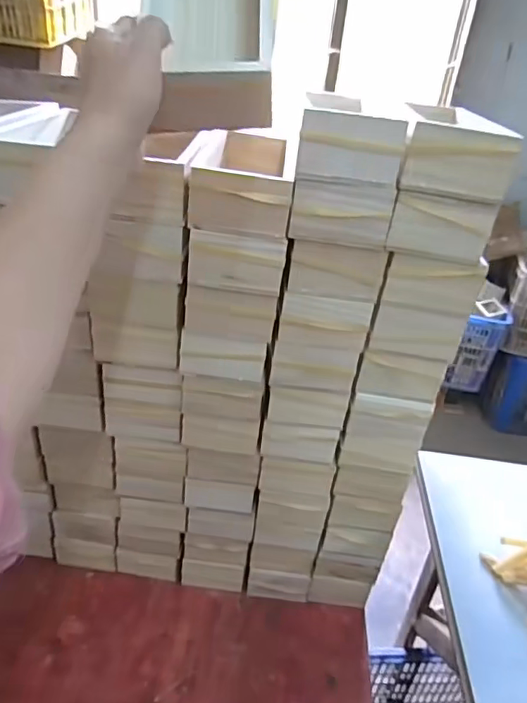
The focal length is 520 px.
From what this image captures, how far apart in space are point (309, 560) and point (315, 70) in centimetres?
173.8

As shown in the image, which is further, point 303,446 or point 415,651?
point 415,651

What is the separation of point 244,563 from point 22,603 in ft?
1.16

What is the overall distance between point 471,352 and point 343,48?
46.38 inches

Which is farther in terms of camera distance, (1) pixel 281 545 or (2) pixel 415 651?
(2) pixel 415 651

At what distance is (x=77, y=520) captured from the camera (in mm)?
845

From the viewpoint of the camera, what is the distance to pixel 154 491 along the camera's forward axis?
0.78m

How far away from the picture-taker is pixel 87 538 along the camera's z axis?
33.95 inches

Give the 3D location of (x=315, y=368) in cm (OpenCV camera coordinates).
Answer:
(6.3, 2.0, 63.0)

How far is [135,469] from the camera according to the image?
760 millimetres

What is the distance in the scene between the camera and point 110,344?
0.64 metres

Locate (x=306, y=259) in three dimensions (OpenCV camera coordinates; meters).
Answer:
(0.047, -0.098, 0.564)

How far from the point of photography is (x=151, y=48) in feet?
1.18

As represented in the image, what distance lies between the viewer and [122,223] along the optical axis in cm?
55.2

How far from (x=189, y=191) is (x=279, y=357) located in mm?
214

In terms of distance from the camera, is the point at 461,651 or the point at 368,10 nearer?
the point at 461,651

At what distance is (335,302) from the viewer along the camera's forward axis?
593 millimetres

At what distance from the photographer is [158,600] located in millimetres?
857

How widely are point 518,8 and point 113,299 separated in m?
1.89

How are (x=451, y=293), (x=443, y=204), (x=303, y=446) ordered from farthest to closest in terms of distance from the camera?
1. (x=303, y=446)
2. (x=451, y=293)
3. (x=443, y=204)

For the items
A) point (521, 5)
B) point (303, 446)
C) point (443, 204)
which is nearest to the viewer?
point (443, 204)

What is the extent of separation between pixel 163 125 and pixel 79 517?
2.127 feet

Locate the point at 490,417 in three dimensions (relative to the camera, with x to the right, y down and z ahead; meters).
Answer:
(0.936, 0.274, 2.148)
